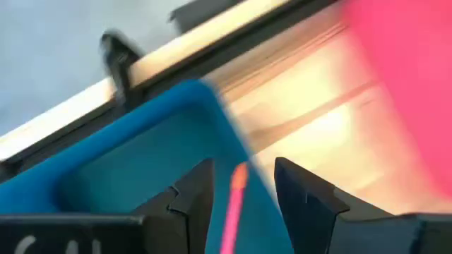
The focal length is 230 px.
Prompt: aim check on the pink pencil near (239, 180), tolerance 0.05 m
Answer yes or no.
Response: no

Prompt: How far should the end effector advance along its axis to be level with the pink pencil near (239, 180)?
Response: ~9.9 cm

